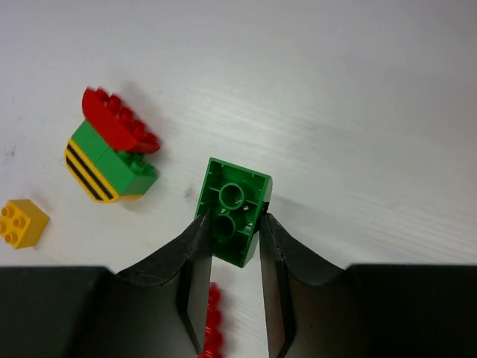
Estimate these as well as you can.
Tell me if the green square studded brick at <86, 138> would slide into a 38 mm opening without touching the sides. Write 1 for yes and 0 for no. 1
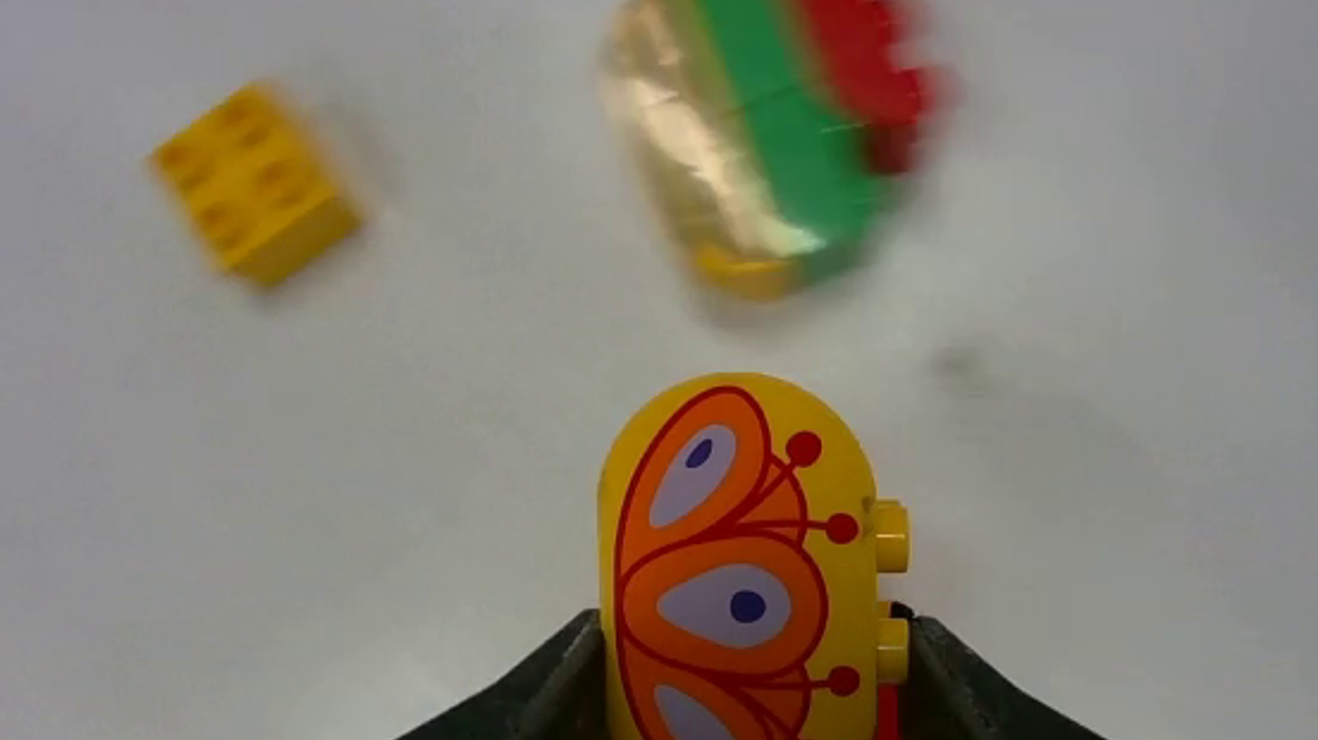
Tell me if the long yellow plastic brick at <256, 194> would slide into a 47 mm opening without touching the sides. Write 1 for yes and 0 for no. 1
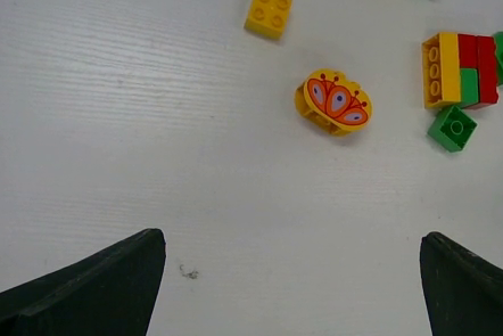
Tell me if the small green brick at <452, 130> would slide into a 20 mm opening without touching the sides. Write 1 for yes and 0 for no. 0
